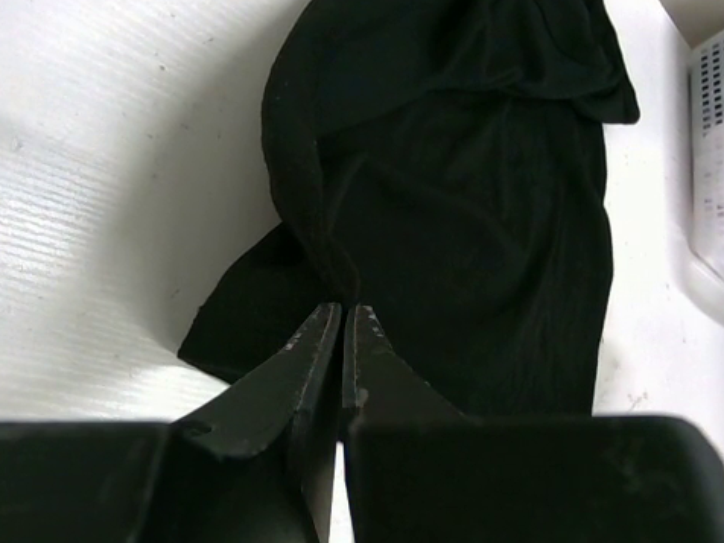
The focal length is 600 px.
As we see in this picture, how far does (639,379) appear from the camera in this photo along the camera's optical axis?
539mm

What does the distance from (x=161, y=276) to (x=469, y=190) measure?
208 mm

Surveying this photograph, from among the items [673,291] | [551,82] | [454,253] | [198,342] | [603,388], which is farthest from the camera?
[673,291]

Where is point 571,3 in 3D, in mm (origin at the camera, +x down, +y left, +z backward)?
(-205, -160, -445)

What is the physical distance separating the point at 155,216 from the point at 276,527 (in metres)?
0.189

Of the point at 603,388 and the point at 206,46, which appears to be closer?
the point at 206,46

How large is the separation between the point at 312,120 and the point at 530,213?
0.209m

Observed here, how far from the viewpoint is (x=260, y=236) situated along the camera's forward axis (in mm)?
262

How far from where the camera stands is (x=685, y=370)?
2.055 ft

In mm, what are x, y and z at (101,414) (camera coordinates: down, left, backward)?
(50, 92, -209)

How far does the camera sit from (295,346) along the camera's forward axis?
0.363 feet

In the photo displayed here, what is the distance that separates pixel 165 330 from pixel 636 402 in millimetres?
453

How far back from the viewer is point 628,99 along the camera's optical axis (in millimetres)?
520

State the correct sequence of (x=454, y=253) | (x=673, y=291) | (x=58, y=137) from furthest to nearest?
(x=673, y=291)
(x=454, y=253)
(x=58, y=137)

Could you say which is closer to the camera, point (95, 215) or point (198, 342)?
point (95, 215)

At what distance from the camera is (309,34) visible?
10.90 inches

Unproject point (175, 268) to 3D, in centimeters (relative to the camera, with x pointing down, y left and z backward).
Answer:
(-0.1, 7.3, -23.3)

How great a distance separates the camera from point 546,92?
425mm

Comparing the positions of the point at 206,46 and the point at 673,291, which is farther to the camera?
the point at 673,291

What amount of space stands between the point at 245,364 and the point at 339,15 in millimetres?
181

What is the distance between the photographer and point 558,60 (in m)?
0.430

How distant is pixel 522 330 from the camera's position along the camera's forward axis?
0.390 meters

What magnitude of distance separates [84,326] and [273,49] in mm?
151
